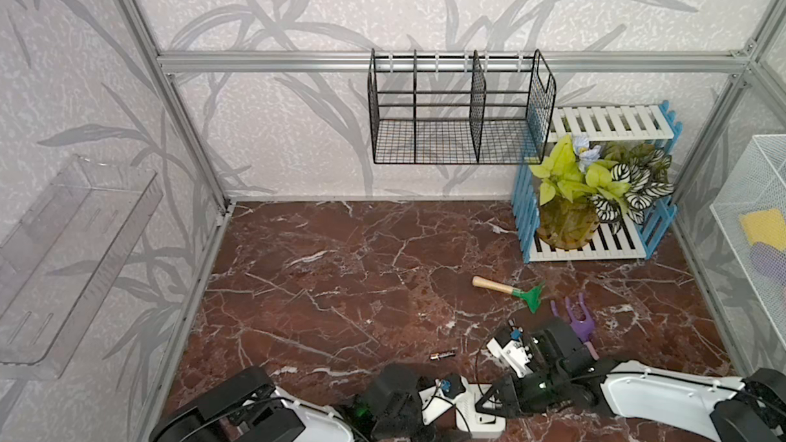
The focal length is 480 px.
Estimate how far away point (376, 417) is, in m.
0.70
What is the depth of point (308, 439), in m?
0.56
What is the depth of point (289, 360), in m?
0.95
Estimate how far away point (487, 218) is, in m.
1.20
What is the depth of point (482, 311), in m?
1.03
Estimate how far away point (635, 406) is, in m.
0.61
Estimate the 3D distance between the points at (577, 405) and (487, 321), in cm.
33.9
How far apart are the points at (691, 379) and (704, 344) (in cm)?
49.6
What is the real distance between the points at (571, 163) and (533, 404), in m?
0.47
